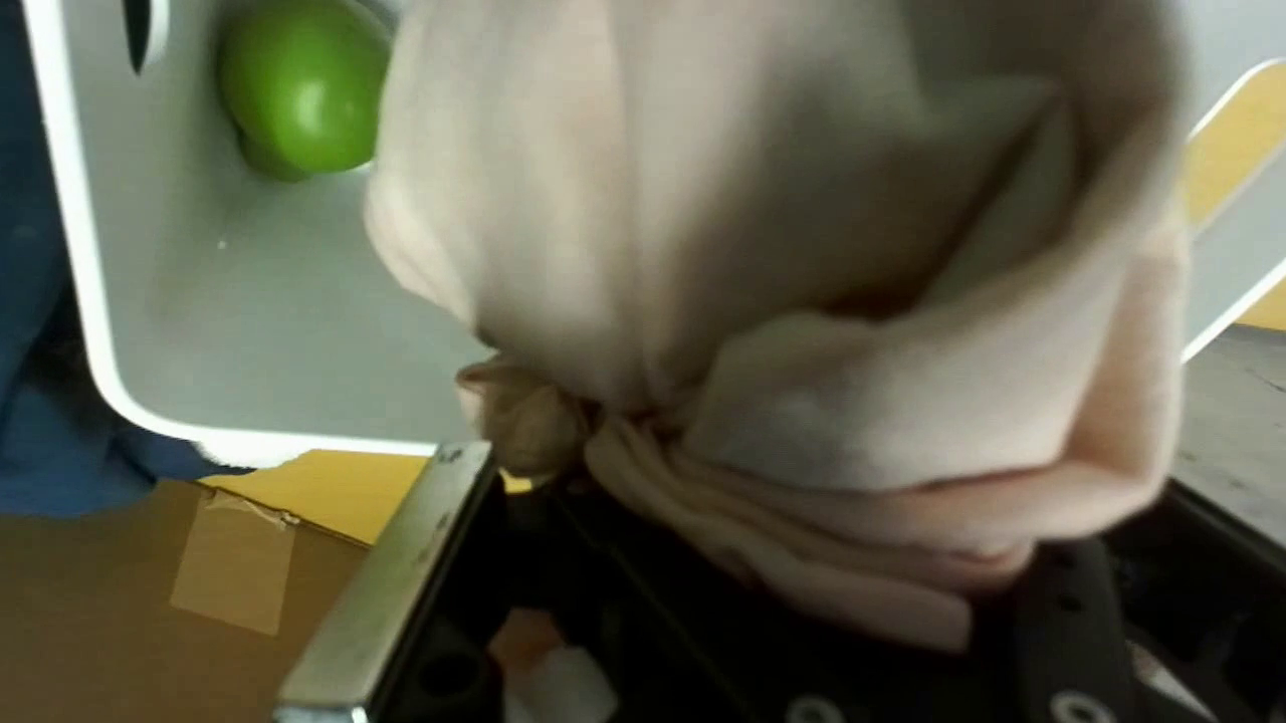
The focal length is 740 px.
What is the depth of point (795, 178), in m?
0.090
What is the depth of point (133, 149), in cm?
19.3
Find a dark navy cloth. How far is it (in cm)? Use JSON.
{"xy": [82, 463], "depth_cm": 25.0}
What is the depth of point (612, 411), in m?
0.112
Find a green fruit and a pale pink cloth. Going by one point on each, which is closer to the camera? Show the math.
Green fruit: pixel (305, 46), depth ≈ 23.9 cm
Pale pink cloth: pixel (792, 224), depth ≈ 9.2 cm
Depths: 9.2 < 23.9
Closer: pale pink cloth
